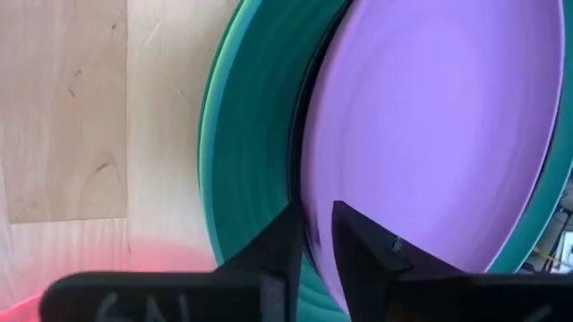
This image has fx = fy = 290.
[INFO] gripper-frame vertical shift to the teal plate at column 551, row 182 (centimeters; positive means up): -2.9
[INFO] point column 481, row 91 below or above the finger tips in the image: above
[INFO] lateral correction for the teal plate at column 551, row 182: right
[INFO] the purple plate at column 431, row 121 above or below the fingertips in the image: above
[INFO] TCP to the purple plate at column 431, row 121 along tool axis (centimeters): 7.1
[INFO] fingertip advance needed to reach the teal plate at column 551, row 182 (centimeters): 9.2
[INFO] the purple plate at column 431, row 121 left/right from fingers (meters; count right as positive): 0.073
